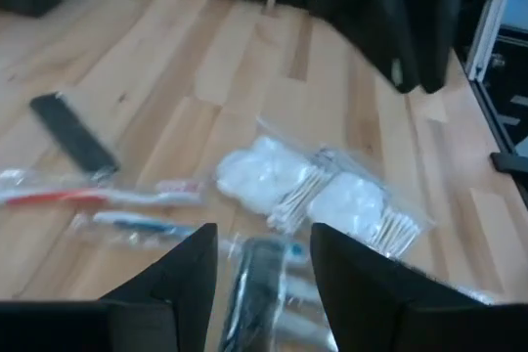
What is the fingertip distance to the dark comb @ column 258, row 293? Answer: Something like 0.118 metres.
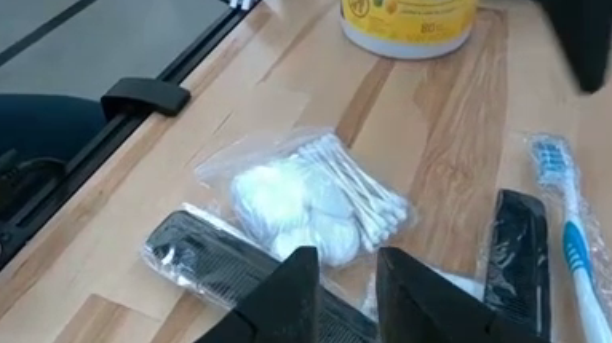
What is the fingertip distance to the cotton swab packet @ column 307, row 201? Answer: Something like 0.163 metres.
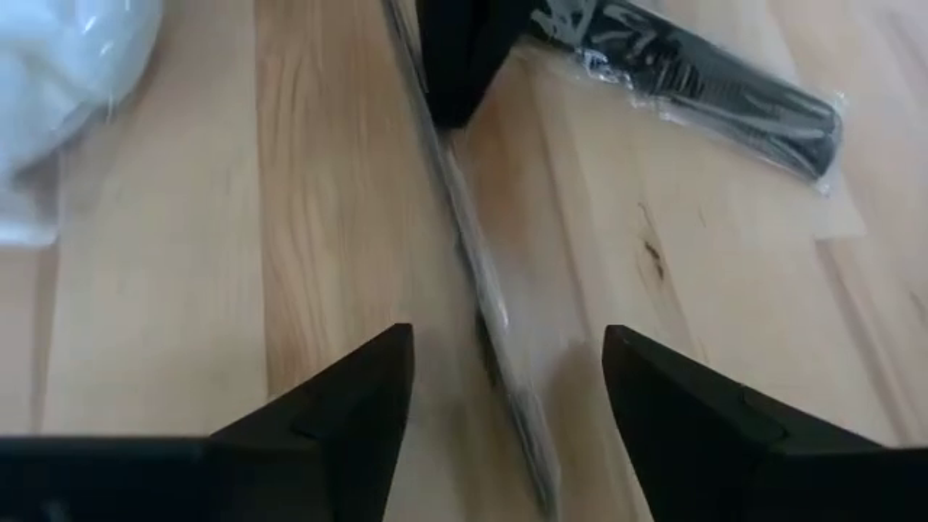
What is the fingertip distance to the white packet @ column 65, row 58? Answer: Something like 0.117 metres.
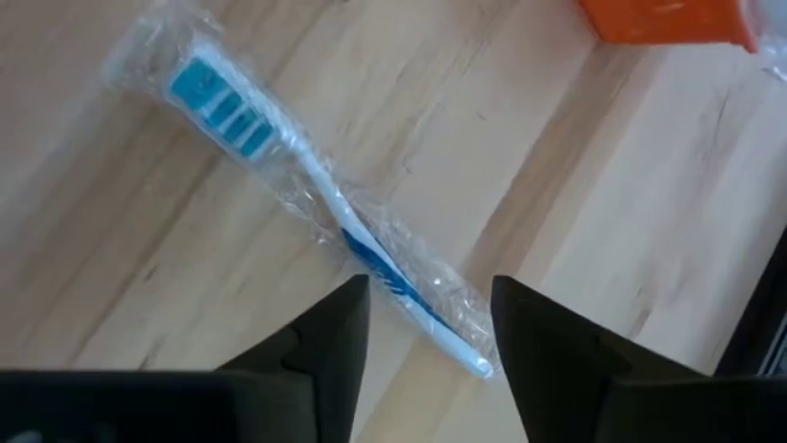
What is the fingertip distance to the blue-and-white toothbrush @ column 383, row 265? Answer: Something like 0.039 metres.
